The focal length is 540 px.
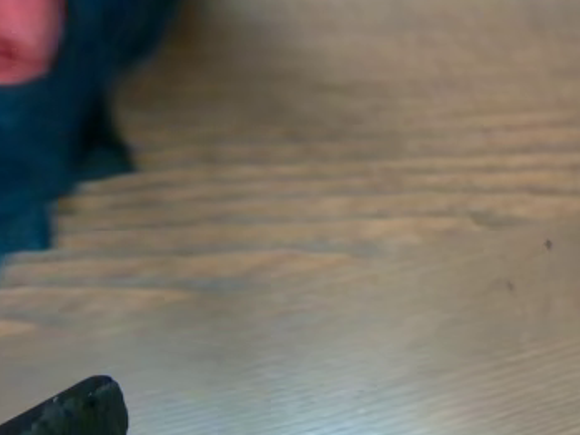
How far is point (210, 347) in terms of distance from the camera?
29.3 cm

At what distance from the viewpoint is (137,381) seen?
0.288 meters

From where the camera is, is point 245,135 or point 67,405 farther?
point 245,135

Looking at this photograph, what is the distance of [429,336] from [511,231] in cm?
8.4

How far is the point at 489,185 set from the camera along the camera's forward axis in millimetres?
325

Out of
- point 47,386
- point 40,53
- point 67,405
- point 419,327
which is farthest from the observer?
point 419,327

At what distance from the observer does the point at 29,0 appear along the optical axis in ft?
0.632

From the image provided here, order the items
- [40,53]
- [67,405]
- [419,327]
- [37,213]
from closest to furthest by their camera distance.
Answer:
[67,405], [40,53], [37,213], [419,327]

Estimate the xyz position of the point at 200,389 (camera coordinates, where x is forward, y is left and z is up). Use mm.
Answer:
(290, 45, -88)

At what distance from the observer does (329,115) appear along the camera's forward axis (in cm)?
32.2

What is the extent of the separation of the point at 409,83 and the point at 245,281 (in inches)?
6.17

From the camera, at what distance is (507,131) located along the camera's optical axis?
13.09 inches

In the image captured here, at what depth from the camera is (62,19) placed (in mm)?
212

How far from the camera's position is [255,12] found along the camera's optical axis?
32.7 cm

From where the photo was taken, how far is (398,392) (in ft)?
0.979

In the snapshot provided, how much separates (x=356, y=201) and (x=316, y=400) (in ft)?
0.370

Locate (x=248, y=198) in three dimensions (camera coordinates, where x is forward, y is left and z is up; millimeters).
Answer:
(308, 22, 11)

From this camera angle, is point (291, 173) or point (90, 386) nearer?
point (90, 386)

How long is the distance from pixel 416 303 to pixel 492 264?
0.055 metres

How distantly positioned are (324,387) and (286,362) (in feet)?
0.082

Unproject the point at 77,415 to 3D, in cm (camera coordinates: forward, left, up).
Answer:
(8.8, 3.1, -3.0)

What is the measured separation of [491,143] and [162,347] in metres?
0.227

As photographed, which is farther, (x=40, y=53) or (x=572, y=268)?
(x=572, y=268)
